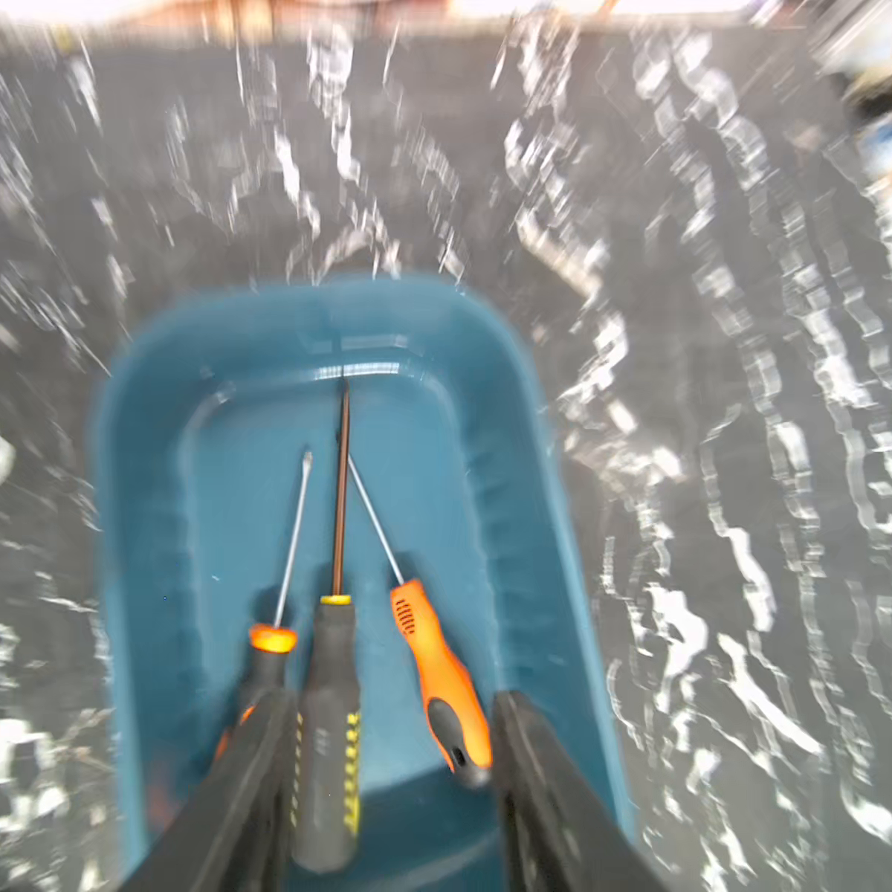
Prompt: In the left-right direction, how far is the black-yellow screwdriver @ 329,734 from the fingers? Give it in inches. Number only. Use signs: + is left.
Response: 1.1

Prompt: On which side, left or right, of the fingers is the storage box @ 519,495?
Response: right

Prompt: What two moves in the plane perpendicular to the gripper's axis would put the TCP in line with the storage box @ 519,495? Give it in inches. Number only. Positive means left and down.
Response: -2.1, 1.3

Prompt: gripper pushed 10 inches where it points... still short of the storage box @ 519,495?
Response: No.

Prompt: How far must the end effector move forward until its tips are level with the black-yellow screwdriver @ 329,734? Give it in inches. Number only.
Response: 2.5

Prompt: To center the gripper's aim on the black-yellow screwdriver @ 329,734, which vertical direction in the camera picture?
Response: down

